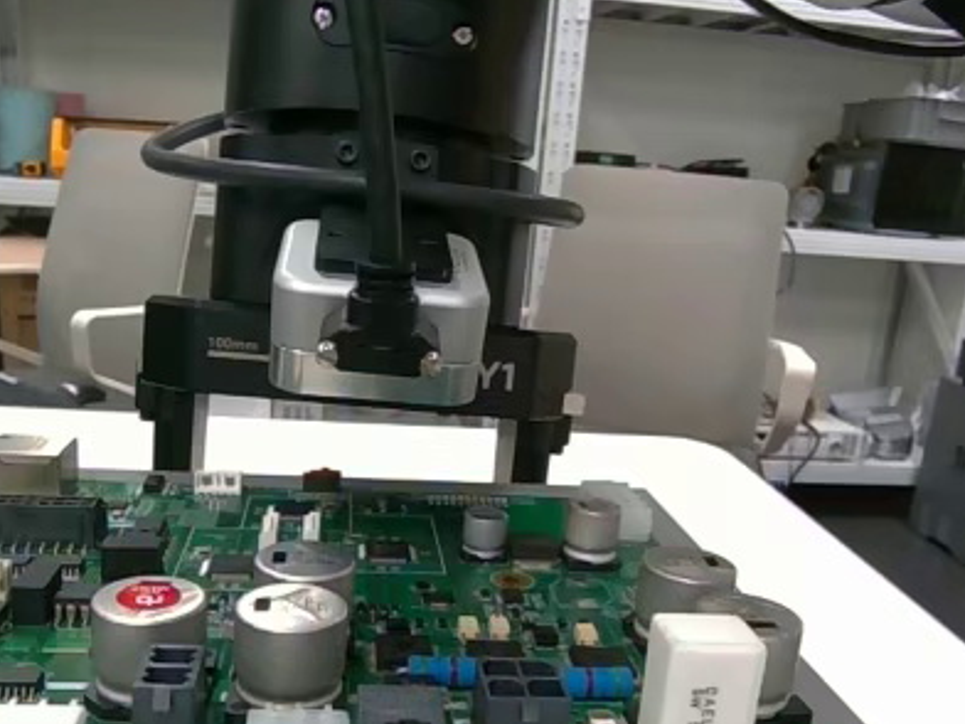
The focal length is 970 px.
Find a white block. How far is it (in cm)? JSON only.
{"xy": [697, 707], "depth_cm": 13.7}
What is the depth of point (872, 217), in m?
2.550
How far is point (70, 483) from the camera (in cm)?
24.5
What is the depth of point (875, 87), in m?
2.747
